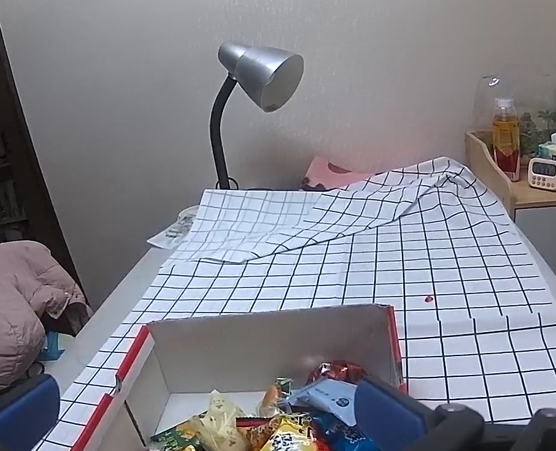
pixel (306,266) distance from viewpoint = 815 mm.
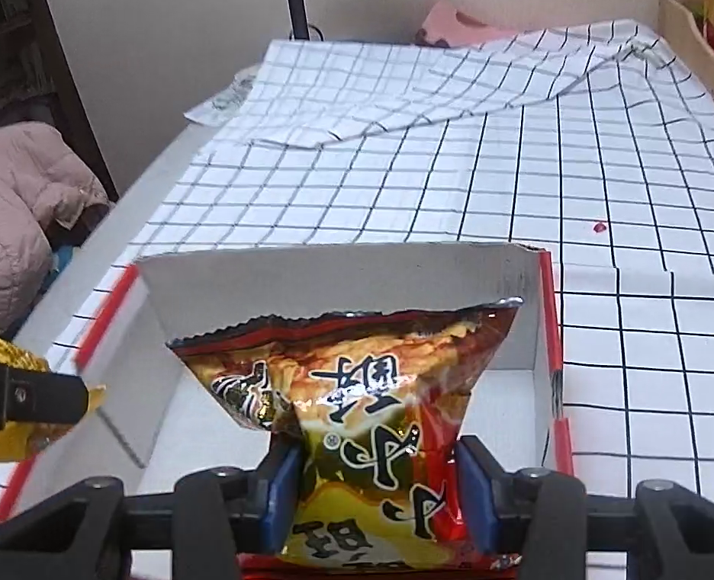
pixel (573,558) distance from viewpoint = 65 mm.
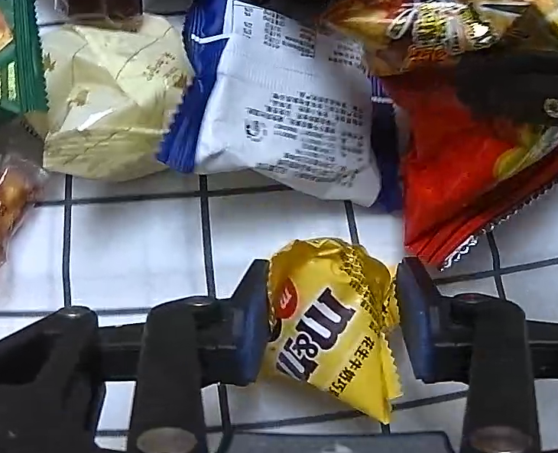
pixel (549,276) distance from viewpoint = 185 mm.
